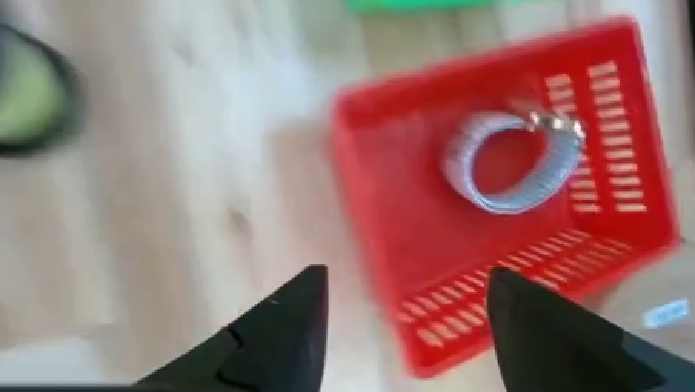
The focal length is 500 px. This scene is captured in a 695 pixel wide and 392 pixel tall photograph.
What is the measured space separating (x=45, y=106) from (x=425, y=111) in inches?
6.34

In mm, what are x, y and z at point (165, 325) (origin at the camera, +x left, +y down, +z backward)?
(77, 55, -214)

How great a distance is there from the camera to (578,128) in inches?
9.39

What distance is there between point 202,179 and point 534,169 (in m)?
0.17

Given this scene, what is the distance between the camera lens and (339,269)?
23.9cm

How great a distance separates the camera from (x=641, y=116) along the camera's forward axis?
0.757 ft

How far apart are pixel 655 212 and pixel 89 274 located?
0.26 metres

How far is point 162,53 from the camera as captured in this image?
0.691ft

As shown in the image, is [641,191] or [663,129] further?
[663,129]

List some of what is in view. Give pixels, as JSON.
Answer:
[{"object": "red tray", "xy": [392, 255]}, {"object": "silver watch band", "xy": [515, 162]}]

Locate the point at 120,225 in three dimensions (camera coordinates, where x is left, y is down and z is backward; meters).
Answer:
(0.093, 0.012, -0.207)

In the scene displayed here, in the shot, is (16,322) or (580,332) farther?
(16,322)

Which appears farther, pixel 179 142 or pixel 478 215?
pixel 478 215

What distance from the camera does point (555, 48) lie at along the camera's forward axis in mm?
215

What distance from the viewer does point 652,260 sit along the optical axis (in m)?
0.23

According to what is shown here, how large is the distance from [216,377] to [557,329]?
50 millimetres

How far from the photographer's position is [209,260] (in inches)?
8.63

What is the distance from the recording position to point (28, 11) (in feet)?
0.64
